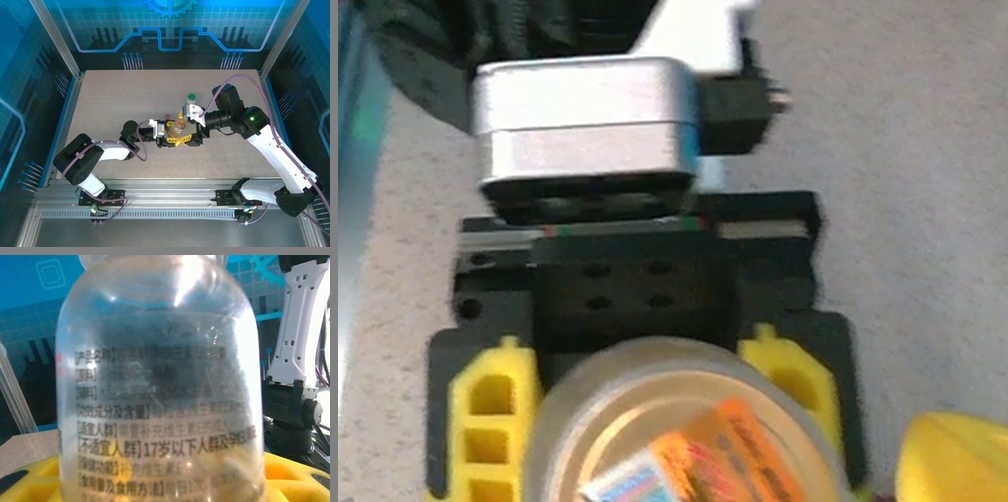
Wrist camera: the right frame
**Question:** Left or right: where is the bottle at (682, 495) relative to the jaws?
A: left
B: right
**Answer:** B

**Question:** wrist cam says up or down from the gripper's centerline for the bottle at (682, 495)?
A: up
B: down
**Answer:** B

